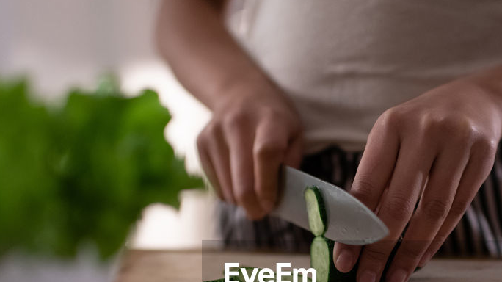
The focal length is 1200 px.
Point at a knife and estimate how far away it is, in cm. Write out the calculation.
Position in the image: (337, 206)
Edges: (278, 185), (384, 236)
Span in the image = sqrt((384 - 278)**2 + (236 - 185)**2) = 118 px
Physical span ~ 8.0 cm
Depth = focal length * physical span / span in the image = 1200 * 8.0 / 118 = 81.4 cm
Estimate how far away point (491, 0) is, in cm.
99.7
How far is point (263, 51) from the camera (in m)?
1.058
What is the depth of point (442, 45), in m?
0.984
